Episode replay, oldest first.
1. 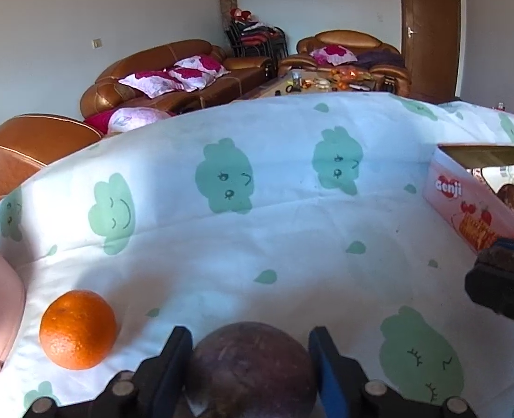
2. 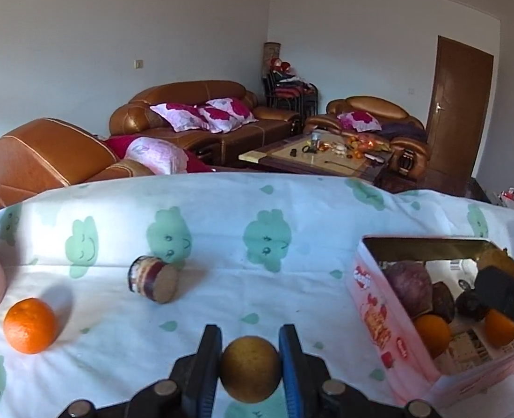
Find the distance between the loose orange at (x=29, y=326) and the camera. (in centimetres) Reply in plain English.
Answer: 14.3cm or so.
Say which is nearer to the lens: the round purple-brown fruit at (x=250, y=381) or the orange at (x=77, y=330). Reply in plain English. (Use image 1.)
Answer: It's the round purple-brown fruit.
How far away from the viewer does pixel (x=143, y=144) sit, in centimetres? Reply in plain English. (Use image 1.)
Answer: Roughly 21.9cm from the viewpoint.
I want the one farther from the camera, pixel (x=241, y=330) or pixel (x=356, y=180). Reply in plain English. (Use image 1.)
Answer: Pixel (x=356, y=180) lies farther out.
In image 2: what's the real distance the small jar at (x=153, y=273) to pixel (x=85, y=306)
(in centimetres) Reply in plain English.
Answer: Roughly 7.5cm in a straight line.
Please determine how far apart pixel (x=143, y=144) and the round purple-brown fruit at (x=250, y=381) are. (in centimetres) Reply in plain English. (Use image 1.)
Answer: I get 20.1cm.
